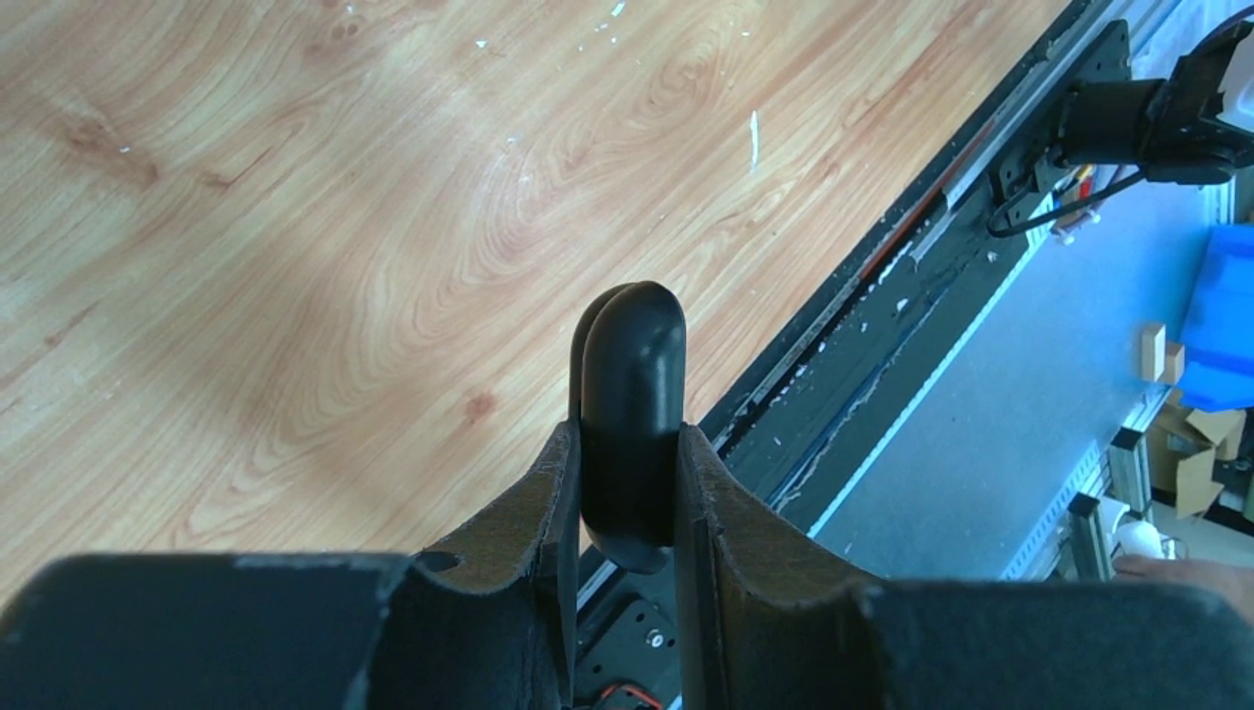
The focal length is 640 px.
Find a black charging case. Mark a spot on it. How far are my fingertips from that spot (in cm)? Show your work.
Where the fingertips would meet: pixel (632, 436), depth ≈ 14.9 cm
Black charging case: pixel (633, 370), depth ≈ 13.2 cm
Forward = object depth - fingertip depth = 13.2 - 14.9 = -1.7 cm
Right of the fingertips ≈ 0.0 cm
Down from the fingertips ≈ -1.6 cm
Straight-line distance = √(forward² + right² + down²) = √((-1.7)² + 0.0² + (-1.6)²) = 2.3 cm
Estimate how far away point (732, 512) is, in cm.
9.8
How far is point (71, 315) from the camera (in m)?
0.218
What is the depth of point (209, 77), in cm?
22.1
